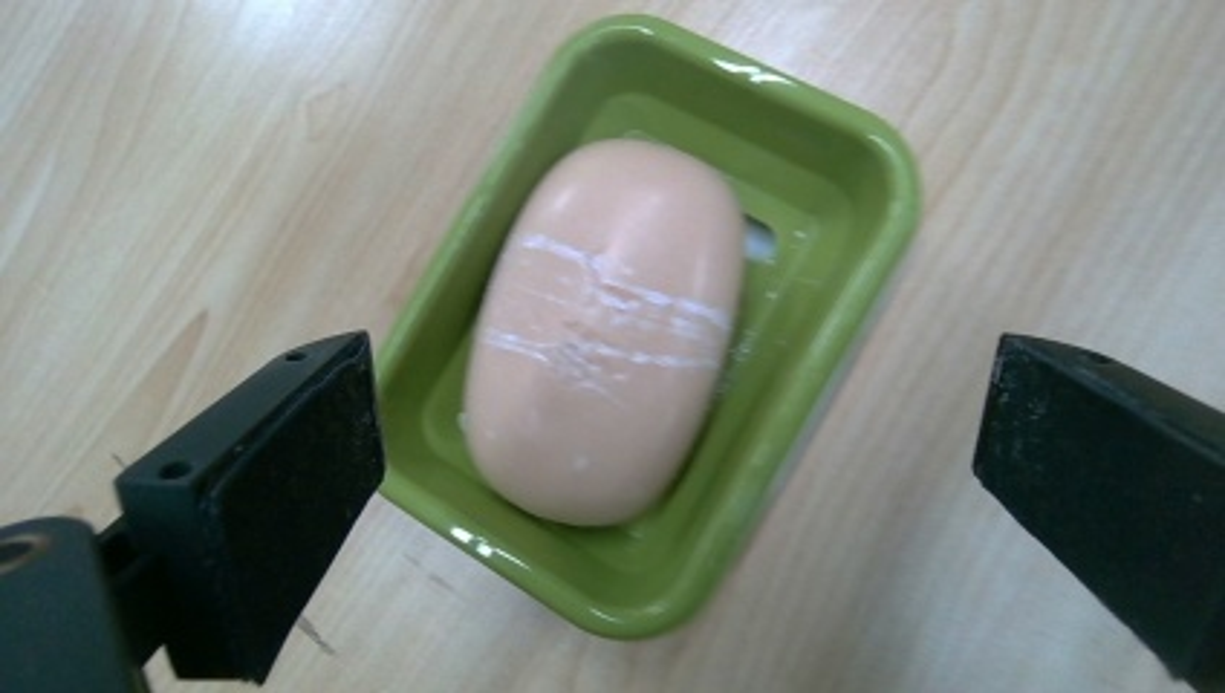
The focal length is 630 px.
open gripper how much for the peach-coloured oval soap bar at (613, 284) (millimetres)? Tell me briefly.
The peach-coloured oval soap bar at (613, 284) measures 56 mm across.

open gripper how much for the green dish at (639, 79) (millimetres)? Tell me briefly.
The green dish at (639, 79) measures 92 mm across.

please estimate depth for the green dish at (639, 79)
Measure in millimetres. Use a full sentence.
The distance between the lens and the green dish at (639, 79) is 163 mm.

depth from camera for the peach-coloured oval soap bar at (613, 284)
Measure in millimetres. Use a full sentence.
From the lens, the peach-coloured oval soap bar at (613, 284) is about 139 mm away.

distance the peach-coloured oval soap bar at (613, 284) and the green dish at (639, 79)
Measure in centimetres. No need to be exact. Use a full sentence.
The 3D distance between the peach-coloured oval soap bar at (613, 284) and the green dish at (639, 79) comes to 6 cm.

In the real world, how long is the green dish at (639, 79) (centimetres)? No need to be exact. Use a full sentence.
In the real world, the longest dimension of the green dish at (639, 79) is about 13 cm.

